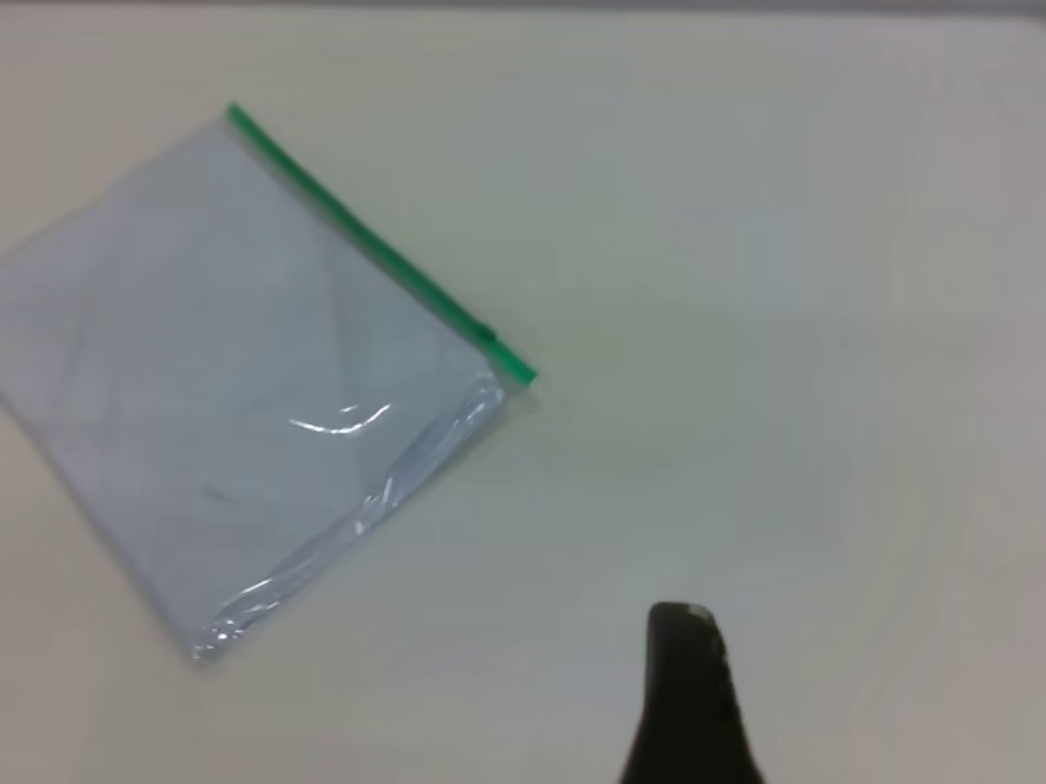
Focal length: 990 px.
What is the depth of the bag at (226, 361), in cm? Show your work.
True size ~ 23.1 cm
Edges: (70, 489), (378, 238)
Size in pixels = sqrt((378 - 70)**2 + (489 - 238)**2) = 397 px
Distance from the camera = focal length * true size / size in pixels = 990 * 23.1 / 397 = 57.6 cm
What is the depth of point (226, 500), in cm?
55.0
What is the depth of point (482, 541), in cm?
52.7
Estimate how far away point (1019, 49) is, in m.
0.654
